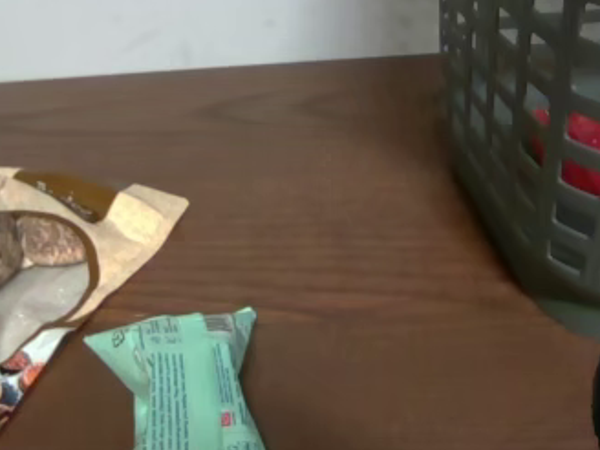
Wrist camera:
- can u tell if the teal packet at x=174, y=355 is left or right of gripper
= left
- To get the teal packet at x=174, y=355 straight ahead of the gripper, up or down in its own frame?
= down
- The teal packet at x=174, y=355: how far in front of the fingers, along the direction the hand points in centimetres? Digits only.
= 11.8
